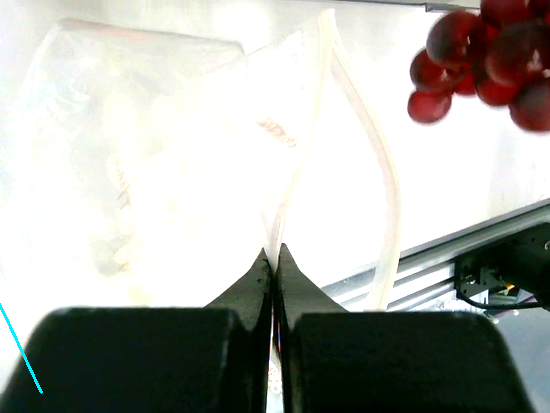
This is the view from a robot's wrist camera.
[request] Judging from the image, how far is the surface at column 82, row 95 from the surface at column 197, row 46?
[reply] 4.0 inches
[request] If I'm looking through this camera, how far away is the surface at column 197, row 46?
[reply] 11.1 inches
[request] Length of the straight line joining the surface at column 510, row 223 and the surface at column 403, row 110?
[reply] 10.7 inches
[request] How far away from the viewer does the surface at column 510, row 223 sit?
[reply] 19.5 inches
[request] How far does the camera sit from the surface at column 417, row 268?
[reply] 17.5 inches
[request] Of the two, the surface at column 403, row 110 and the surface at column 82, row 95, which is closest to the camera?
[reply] the surface at column 82, row 95
